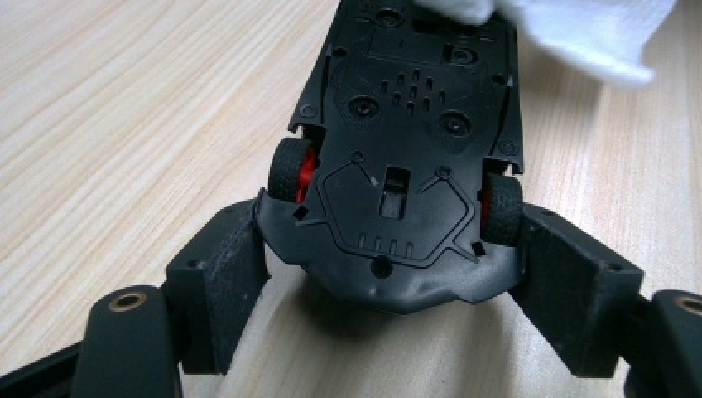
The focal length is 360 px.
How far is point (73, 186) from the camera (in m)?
0.145
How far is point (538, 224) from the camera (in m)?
0.079
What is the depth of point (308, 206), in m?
0.083
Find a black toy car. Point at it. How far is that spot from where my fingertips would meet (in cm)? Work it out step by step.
Where the fingertips would meet: pixel (381, 223), depth ≈ 11.4 cm
Black toy car: pixel (388, 211), depth ≈ 8.3 cm
Ahead = object depth - fingertip depth = 8.3 - 11.4 = -3.1 cm
Right of the fingertips ≈ -0.1 cm
Down from the fingertips ≈ -0.5 cm
Straight-line distance = sqrt(ahead^2 + right^2 + down^2) = sqrt((-3.1)^2 + (-0.1)^2 + (-0.5)^2) = 3.1 cm
